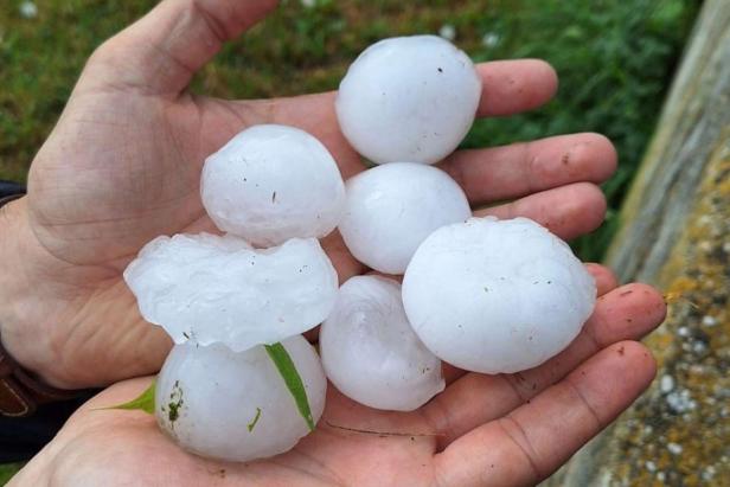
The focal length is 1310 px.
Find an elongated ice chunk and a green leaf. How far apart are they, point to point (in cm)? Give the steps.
Elongated ice chunk: pixel (231, 288), depth: about 37.3 cm
Green leaf: pixel (292, 380), depth: about 37.3 cm
Gap in the image plane: about 3.1 cm
Depth gap = 37.3 - 37.3 = 0.0 cm
Straight-line distance = sqrt(gap in the image plane^2 + depth gap^2) = sqrt(3.1^2 + 0.0^2) = 3.1 cm
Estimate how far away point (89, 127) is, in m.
0.42
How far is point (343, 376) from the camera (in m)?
0.39
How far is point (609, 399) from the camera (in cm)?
37.7
